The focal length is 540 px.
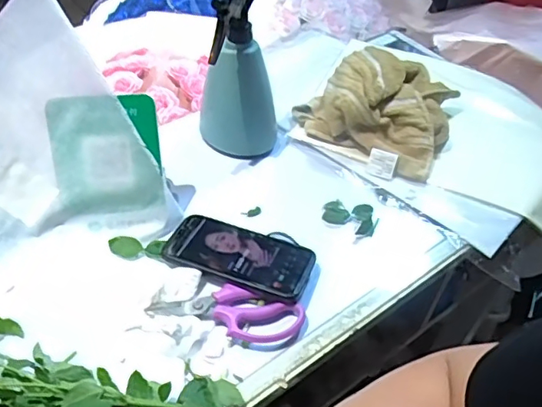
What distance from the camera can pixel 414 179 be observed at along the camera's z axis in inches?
27.22

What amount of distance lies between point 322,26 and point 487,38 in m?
0.359

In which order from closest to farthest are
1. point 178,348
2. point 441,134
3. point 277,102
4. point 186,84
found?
point 178,348
point 441,134
point 186,84
point 277,102

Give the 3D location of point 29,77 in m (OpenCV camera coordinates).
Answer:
(-0.244, -0.127, 0.544)

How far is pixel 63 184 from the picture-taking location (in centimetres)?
57.9

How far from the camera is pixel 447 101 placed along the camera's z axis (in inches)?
30.91

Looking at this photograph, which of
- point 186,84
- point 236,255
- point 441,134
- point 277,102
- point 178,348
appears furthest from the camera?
point 277,102

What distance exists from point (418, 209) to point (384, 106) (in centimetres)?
14.5

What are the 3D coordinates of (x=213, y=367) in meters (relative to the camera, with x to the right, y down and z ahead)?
(-0.055, 0.157, 0.515)

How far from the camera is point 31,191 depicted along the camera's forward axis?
0.576 m

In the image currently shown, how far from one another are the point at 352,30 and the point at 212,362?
34.72 inches

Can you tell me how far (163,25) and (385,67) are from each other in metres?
0.614

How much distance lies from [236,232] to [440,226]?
0.245m

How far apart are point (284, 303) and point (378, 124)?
0.284 metres

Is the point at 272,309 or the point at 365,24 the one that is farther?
the point at 365,24

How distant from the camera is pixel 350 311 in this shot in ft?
1.865

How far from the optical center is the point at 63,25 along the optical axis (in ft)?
1.729

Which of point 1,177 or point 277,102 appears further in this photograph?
point 277,102

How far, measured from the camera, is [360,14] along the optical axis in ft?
3.959

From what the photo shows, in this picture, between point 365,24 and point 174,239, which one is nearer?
point 174,239

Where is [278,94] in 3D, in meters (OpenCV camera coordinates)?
(0.015, -0.219, 1.088)

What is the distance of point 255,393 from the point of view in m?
0.504

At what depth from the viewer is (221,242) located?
597 mm
